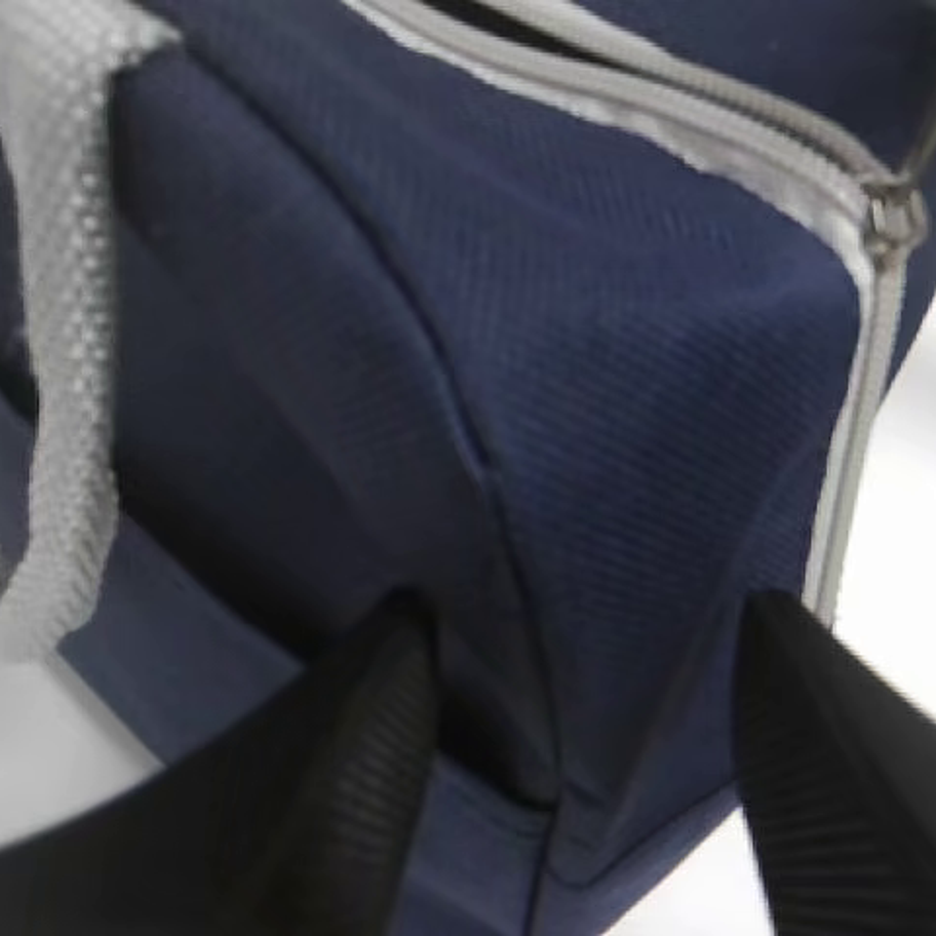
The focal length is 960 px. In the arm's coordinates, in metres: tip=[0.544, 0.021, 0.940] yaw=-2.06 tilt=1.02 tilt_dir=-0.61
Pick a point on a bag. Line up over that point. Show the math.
Bag: at (543, 390)
Where the gripper would land: (600, 719)
Error right in the picture ~ -0.015 m
Error up in the picture ~ 0.013 m
Picture right, in the arm's axes = (cos(yaw), sin(yaw)) = (cos(-2.06), sin(-2.06)) = (-0.470, -0.883)
Picture up, in the arm's axes = (-sin(yaw), cos(yaw)) = (0.883, -0.470)
Move = error right * picture right + error up * picture up = -0.015 * (-0.470, -0.883) + 0.013 * (0.883, -0.470) = (0.019, 0.007) m
Target = tip + move = (0.544, 0.021) + (0.019, 0.007) = (0.563, 0.028) m
Distance to move = sqrt(0.019**2 + 0.007**2) = 0.02025 m
Lined up to begin with (within 0.02 m)? 0.02025 >= 0.02, so no
